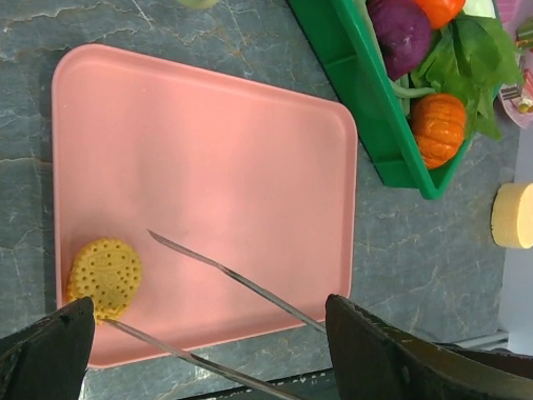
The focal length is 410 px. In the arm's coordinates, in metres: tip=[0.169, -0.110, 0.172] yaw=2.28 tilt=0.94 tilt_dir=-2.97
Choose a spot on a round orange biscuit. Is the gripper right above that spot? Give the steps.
Round orange biscuit: pixel (105, 274)
Spot straight below the gripper: (83, 267)
Offset right in the image ≈ 0.015 m
Offset up in the image ≈ -0.005 m
Image right, in the arm's axes = (cos(yaw), sin(yaw)) = (cos(2.28), sin(2.28)) = (-0.651, 0.759)
Image up, in the arm's axes = (-sin(yaw), cos(yaw)) = (-0.759, -0.651)
Move = offset right × image right + offset up × image up = 0.015 × (-0.651, 0.759) + (-0.005) × (-0.759, -0.651) = (-0.006, 0.015) m
Goal = tip + move = (0.169, -0.110) + (-0.006, 0.015) = (0.163, -0.095) m
Length of the move = √((-0.006)² + 0.015²) = 0.016 m
Lined up (within 0.02 m)? 0.016 < 0.02, so yes
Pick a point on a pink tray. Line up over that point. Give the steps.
Pink tray: pixel (234, 167)
Spot straight below the gripper: (83, 267)
Offset right in the image ≈ 0.141 m
Offset up in the image ≈ 0.073 m
Image right, in the arm's axes = (cos(yaw), sin(yaw)) = (cos(2.28), sin(2.28)) = (-0.651, 0.759)
Image up, in the arm's axes = (-sin(yaw), cos(yaw)) = (-0.759, -0.651)
Move = offset right × image right + offset up × image up = 0.141 × (-0.651, 0.759) + 0.073 × (-0.759, -0.651) = (-0.147, 0.059) m
Goal = tip + move = (0.169, -0.110) + (-0.147, 0.059) = (0.022, -0.051) m
Length of the move = √((-0.147)² + 0.059²) = 0.158 m
Lined up already (within 0.02 m)? 0.158 ≥ 0.02, so no
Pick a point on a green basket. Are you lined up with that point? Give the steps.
Green basket: pixel (332, 23)
Spot straight below the gripper: (83, 267)
Offset right in the image ≈ 0.221 m
Offset up in the image ≈ 0.201 m
Image right, in the arm's axes = (cos(yaw), sin(yaw)) = (cos(2.28), sin(2.28)) = (-0.651, 0.759)
Image up, in the arm's axes = (-sin(yaw), cos(yaw)) = (-0.759, -0.651)
Move = offset right × image right + offset up × image up = 0.221 × (-0.651, 0.759) + 0.201 × (-0.759, -0.651) = (-0.296, 0.037) m
Goal = tip + move = (0.169, -0.110) + (-0.296, 0.037) = (-0.127, -0.073) m
Length of the move = √((-0.296)² + 0.037²) = 0.298 m
Lined up (within 0.02 m)? 0.298 ≥ 0.02, so no
